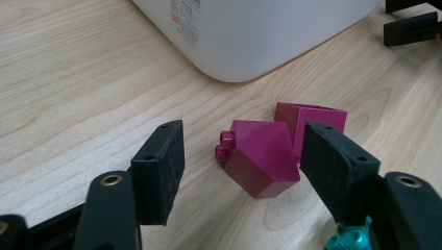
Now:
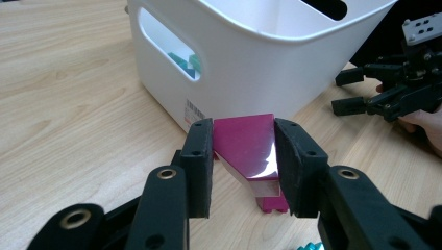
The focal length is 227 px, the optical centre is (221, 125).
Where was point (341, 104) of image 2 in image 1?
[399, 26]
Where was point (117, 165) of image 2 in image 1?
[71, 86]
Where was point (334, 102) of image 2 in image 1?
[388, 25]
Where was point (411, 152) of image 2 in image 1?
out of view
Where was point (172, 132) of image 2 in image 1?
[158, 50]
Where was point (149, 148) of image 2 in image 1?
[122, 68]
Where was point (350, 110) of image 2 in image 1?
[413, 35]
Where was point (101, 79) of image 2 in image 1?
out of view
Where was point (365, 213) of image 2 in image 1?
on the gripper
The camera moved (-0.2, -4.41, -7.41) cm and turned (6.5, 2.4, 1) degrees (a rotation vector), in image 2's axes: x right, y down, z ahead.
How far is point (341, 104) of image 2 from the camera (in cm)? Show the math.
In image 1: (399, 26)
Lens distortion: small
Without the rotation = (399, 26) rotated by (-6.5, -2.4, -1) degrees = (376, 55)
Parallax in y = 55 - 104 = -49 px
Pixels from centre = 55 - 125 = -70 px
Depth = (focal length · move down - pixels from centre · move ahead) / parallax = (227 · (-4.41) - (-70) · (-7.41)) / (-49) = (-1001.07 - 518.7) / (-49) = -1519.77 / (-49) = 31.0 cm
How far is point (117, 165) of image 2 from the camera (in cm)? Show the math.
In image 1: (71, 86)
Lens distortion: small
Without the rotation = (71, 86) rotated by (-6.5, -2.4, -1) degrees = (58, 114)
Parallax in x = 58 - 117 = -59 px
Pixels from centre = 58 - 221 = -163 px
Depth = (focal length · move right - pixels from centre · move ahead) / parallax = (227 · (-0.2) - (-163) · (-7.41)) / (-59) = (-45.4 - 1207.83) / (-59) = -1253.23 / (-59) = 21.2 cm
